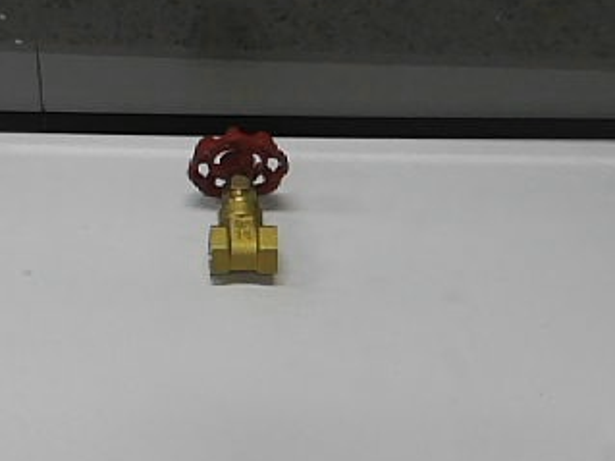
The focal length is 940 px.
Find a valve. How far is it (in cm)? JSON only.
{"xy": [240, 166], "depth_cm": 48.9}
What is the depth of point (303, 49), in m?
0.51
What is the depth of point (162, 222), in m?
0.50
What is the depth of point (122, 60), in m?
0.52
